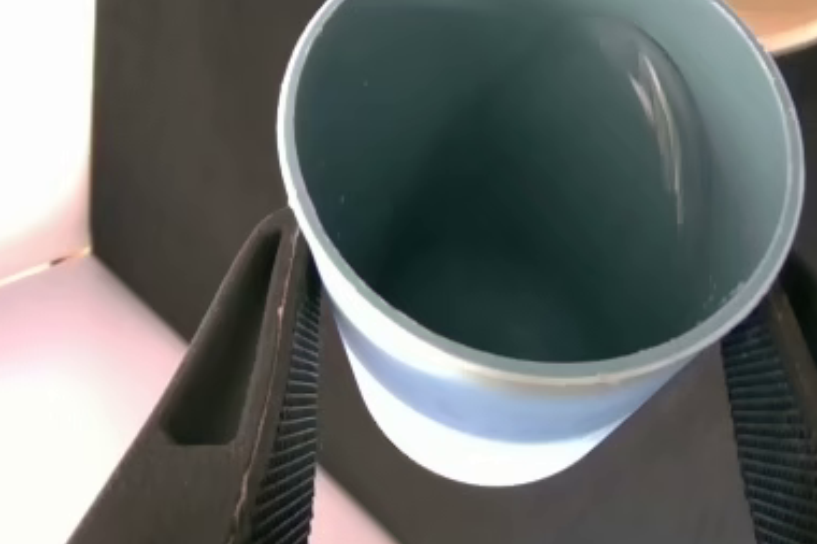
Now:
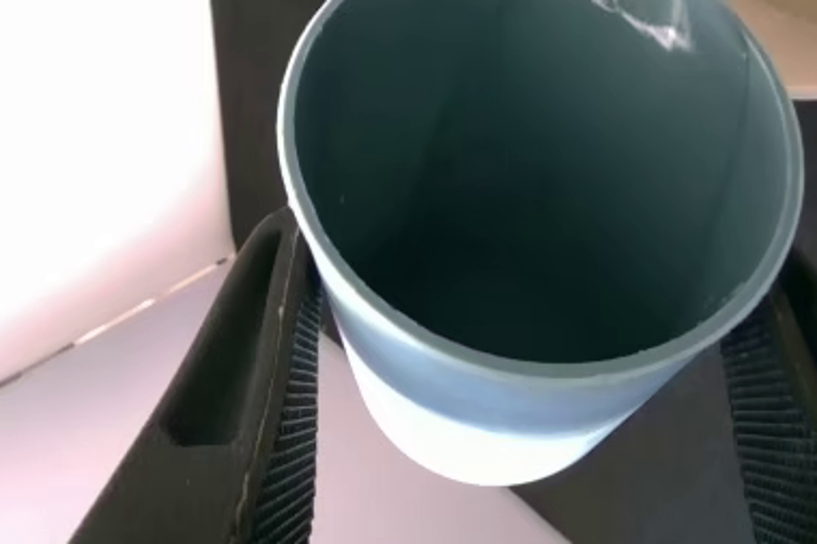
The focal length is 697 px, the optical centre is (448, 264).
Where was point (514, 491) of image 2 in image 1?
[373, 519]
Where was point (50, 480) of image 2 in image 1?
out of view
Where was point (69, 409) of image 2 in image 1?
out of view
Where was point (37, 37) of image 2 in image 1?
out of view
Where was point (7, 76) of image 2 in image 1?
out of view
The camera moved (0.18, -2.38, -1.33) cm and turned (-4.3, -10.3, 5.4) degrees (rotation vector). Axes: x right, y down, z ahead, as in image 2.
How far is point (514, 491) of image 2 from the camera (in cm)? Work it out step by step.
Match in image 1: (373, 519)
Lens distortion: small
Corrected for the turn = (373, 519) rotated by (4.3, 10.3, -5.4) degrees = (520, 461)
Parallax in y = 461 - 491 = -30 px
Pixels from centre = 461 - 264 = 197 px
Depth = (focal length × move down - pixels from centre × move ahead) / parallax = (697 × (-2.38) - 197 × (-1.33)) / (-30) = (-1658.86 - (-262.01)) / (-30) = -1396.85 / (-30) = 46.6 cm
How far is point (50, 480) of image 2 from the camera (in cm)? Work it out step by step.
Match in image 1: out of view, so can't triangulate
Estimated depth ≈ 45.6 cm
